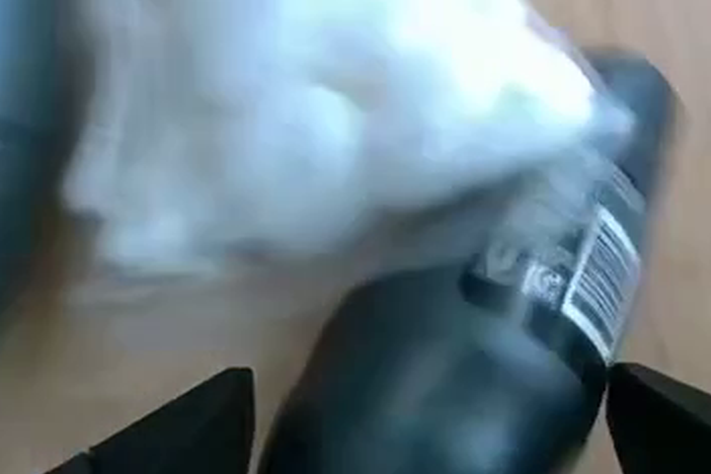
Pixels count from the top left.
(1) I want to know how far the packet is from the camera. [mm]
Solution: 102 mm
(2) What lateral and vertical jog brings the TCP onto the line toward the packet? [mm]
Solution: 19 mm left and 45 mm up
